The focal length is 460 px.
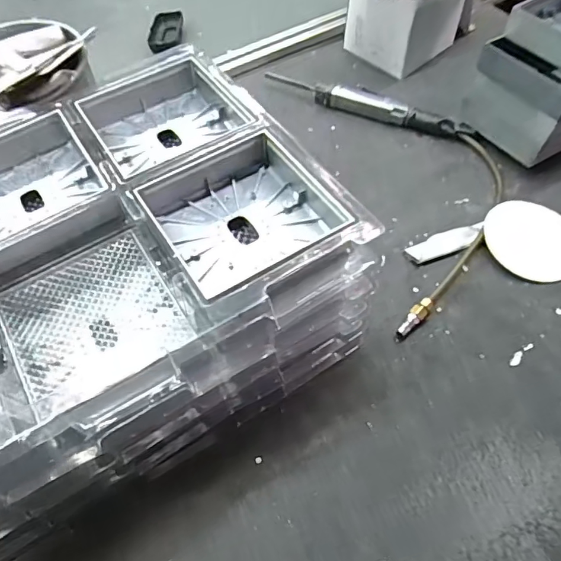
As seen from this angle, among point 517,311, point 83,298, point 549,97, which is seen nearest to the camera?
point 83,298

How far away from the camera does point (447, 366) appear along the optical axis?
19.74 inches

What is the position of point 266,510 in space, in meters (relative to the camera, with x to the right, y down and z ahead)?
(-0.013, 0.222, 0.422)

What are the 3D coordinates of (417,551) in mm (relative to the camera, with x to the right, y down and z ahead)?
(124, 245, 399)

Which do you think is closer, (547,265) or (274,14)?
(547,265)

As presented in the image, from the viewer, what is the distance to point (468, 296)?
1.798 ft

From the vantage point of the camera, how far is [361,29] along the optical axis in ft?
2.596

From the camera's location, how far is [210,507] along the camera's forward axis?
0.424 metres

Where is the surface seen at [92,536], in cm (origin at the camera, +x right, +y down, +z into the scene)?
(-18.1, 24.8, 41.5)

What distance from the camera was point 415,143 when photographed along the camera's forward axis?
0.710 metres

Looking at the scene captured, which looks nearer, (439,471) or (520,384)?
(439,471)

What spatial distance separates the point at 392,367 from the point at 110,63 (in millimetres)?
745

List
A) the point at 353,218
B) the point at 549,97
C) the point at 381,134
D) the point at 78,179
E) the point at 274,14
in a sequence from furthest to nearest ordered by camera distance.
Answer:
the point at 274,14 → the point at 381,134 → the point at 549,97 → the point at 78,179 → the point at 353,218

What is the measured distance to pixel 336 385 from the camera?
0.493 metres

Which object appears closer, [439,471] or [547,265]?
[439,471]

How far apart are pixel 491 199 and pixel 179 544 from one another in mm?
565

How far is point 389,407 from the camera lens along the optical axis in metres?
0.478

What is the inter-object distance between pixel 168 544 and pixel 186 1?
1.014m

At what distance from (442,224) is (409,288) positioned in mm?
115

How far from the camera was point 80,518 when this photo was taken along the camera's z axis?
425 mm

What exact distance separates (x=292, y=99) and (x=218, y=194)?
0.405 meters

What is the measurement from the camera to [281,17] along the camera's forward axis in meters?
0.961

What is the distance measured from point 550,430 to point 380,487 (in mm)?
182
